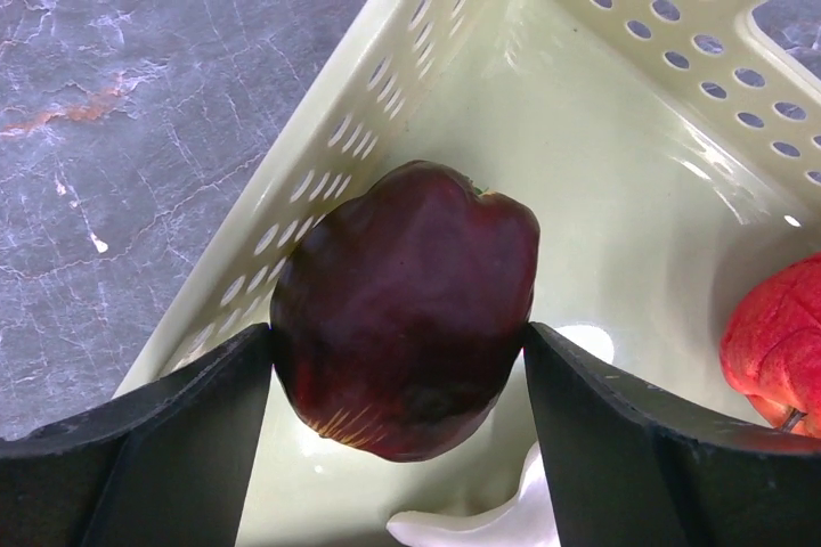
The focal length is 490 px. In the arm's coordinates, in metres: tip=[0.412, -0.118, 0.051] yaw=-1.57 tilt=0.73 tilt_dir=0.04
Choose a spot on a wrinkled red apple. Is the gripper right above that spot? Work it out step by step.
Wrinkled red apple: at (403, 301)
Going straight down, the gripper lands at: (399, 336)
Error right in the image ≈ 0.002 m
Error up in the image ≈ 0.017 m
Image right, in the arm's axes = (cos(yaw), sin(yaw)) = (cos(-1.57), sin(-1.57)) = (0.001, -1.000)
Image up, in the arm's axes = (-sin(yaw), cos(yaw)) = (1.000, 0.001)
Move = error right × image right + error up × image up = 0.002 × (0.001, -1.000) + 0.017 × (1.000, 0.001) = (0.017, -0.002) m
New position = tip + move = (0.412, -0.118) + (0.017, -0.002) = (0.429, -0.120) m
Length of the move = √(0.017² + (-0.002)²) = 0.017 m
Lined up (within 0.02 m)? 0.017 < 0.02, so yes
